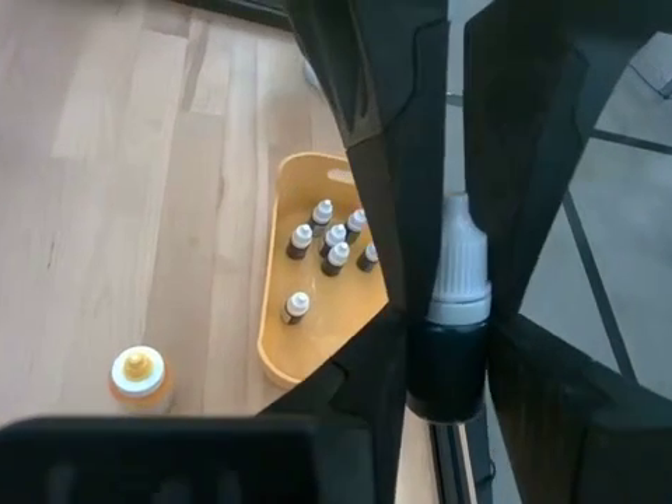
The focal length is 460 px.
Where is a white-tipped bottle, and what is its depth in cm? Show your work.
Pixel: (458, 266)
Opposite edges: (441, 422), (460, 195)
Size in the image = sqrt((460 - 441)^2 + (422 - 195)^2) = 228 px
Physical size: about 4.9 cm
Distance from the camera = focal length * physical size / size in the image = 460 * 4.9 / 228 = 9.9 cm
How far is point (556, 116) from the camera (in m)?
0.086
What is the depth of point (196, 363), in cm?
36.4
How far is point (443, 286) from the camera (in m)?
0.091
